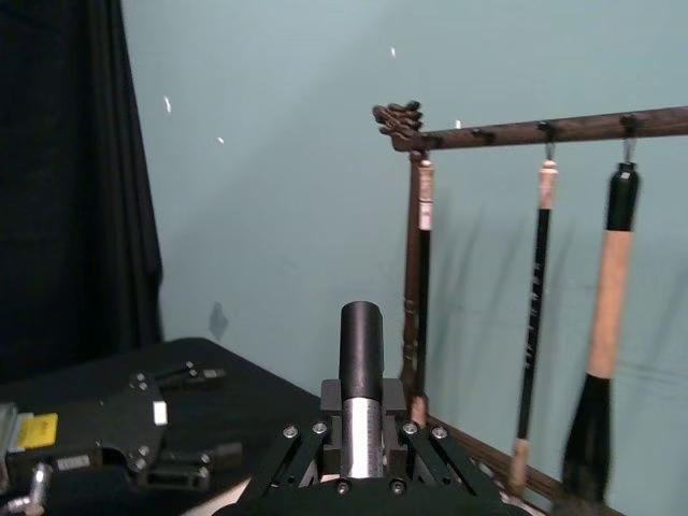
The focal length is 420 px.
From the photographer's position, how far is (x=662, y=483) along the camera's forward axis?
1.107 ft

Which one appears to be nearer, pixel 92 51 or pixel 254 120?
pixel 254 120

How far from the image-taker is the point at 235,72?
2.107 feet

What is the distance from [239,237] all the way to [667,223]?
1.857 ft

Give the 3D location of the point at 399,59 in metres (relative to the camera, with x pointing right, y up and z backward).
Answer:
(0.062, 0.213, -0.451)

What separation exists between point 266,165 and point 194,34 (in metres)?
0.28

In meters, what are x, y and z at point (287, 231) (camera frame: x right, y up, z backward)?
(-0.078, 0.039, -0.617)

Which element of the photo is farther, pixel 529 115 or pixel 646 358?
pixel 529 115

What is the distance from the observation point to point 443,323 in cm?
46.0

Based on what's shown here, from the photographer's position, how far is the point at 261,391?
1.994 feet

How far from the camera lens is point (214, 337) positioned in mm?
805

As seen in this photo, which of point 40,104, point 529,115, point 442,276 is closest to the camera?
point 529,115

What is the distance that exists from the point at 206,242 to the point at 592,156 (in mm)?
625

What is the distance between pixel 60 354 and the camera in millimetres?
815

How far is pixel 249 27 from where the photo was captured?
1.981 feet

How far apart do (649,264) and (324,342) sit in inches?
15.49

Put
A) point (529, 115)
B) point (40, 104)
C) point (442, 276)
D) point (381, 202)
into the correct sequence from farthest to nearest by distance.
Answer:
point (40, 104)
point (381, 202)
point (442, 276)
point (529, 115)

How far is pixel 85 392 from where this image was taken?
1.967 ft

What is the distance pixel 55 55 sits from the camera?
76.4cm

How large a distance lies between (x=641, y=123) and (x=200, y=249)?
0.71 meters

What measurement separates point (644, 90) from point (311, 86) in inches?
14.30

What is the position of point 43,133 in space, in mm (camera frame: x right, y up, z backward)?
(-540, 226, -760)

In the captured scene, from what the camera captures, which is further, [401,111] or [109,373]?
[109,373]
